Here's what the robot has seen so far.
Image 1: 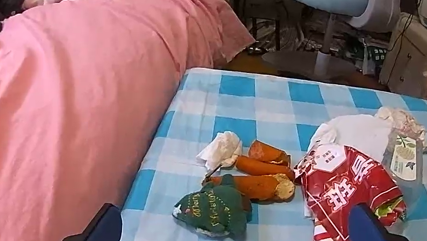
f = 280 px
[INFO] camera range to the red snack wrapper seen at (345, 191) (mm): 256
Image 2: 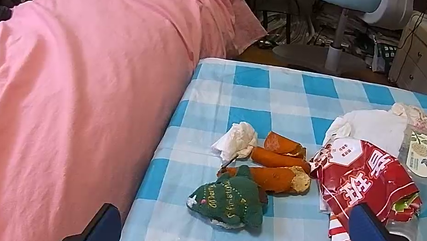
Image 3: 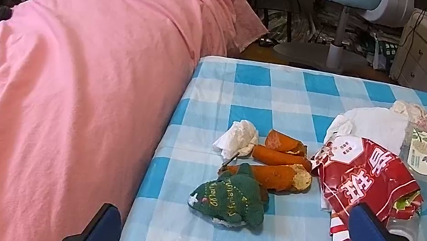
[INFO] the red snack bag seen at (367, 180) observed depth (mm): 247
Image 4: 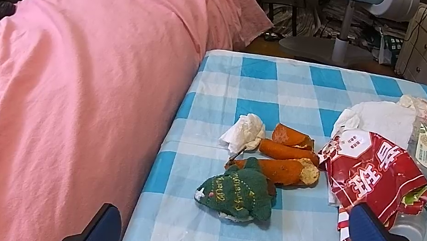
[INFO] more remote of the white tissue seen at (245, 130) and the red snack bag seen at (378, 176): white tissue
